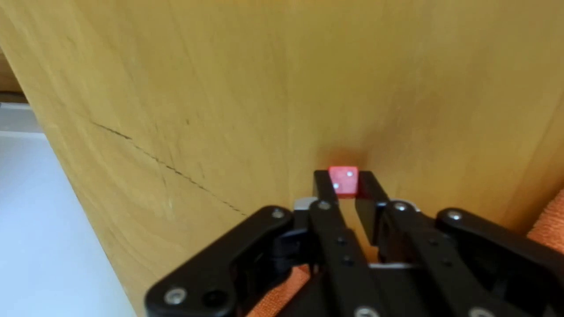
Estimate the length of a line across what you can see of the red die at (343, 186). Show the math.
Physical span ≈ 1.7 cm
Opposite edges: (343, 166), (343, 198)
Span in pixels = 198 − 166 = 32 px
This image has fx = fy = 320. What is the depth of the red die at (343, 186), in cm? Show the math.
Distance = focal length × physical span / span in pixels = 320 × 1.7 / 32 = 17.0 cm
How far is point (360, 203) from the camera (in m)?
0.156
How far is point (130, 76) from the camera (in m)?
0.162
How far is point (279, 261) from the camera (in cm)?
12.1
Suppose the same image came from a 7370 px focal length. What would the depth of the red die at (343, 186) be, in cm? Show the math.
Distance = focal length × physical span / span in pixels = 7370 × 1.7 / 32 = 391.5 cm
